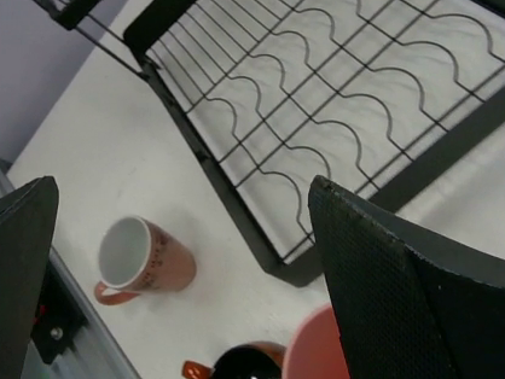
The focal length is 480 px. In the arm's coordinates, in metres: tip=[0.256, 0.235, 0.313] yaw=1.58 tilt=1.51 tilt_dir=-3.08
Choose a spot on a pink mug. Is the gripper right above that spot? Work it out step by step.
Pink mug: pixel (125, 263)
Going straight down, the gripper lands at: (428, 331)
Offset right in the image ≈ -0.243 m
Offset up in the image ≈ 0.080 m
Image right, in the arm's axes = (cos(yaw), sin(yaw)) = (cos(1.58), sin(1.58)) = (-0.009, 1.000)
Image up, in the arm's axes = (-sin(yaw), cos(yaw)) = (-1.000, -0.009)
Move = offset right × image right + offset up × image up = -0.243 × (-0.009, 1.000) + 0.080 × (-1.000, -0.009) = (-0.078, -0.244) m
New position = tip + move = (0.256, 0.235) + (-0.078, -0.244) = (0.178, -0.009) m
Length of the move = √((-0.078)² + (-0.244)²) = 0.256 m
Lined up (within 0.02 m)? 0.256 ≥ 0.02, so no
